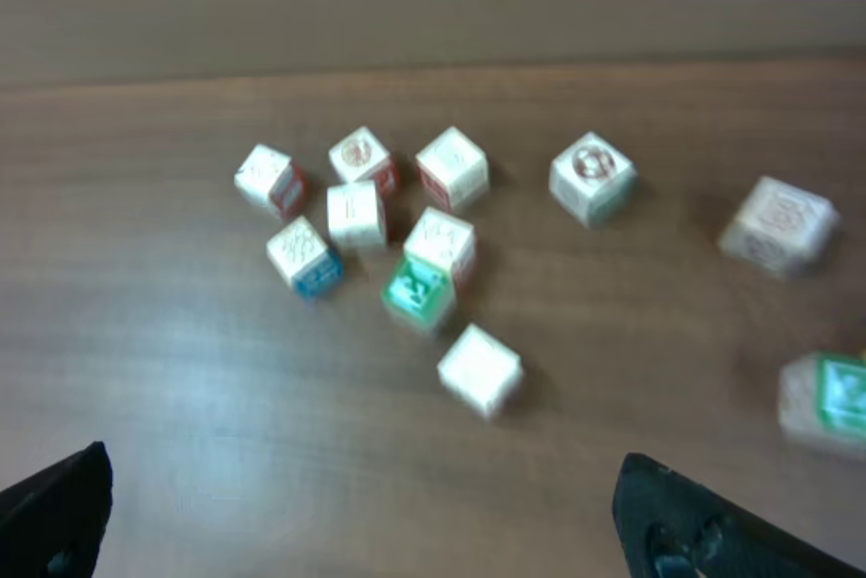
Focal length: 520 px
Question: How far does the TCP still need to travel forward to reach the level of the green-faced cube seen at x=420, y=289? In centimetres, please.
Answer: 18.5 cm

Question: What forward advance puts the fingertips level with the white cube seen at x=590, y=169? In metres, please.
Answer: 0.214 m

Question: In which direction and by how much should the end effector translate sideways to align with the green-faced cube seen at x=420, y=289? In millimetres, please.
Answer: right by 30 mm

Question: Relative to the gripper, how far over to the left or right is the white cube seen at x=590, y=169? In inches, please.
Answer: right by 4.8 in

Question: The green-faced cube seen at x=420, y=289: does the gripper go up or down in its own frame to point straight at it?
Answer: down

